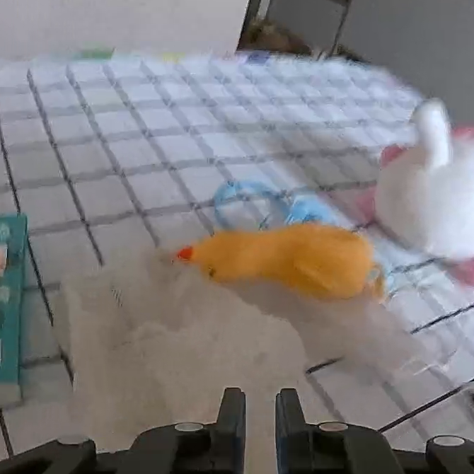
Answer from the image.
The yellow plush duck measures 3 cm across.
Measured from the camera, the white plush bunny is 33 cm away.
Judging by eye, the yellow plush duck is 28 cm from the camera.
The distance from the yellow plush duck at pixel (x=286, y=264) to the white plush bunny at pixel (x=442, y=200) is 13 cm.
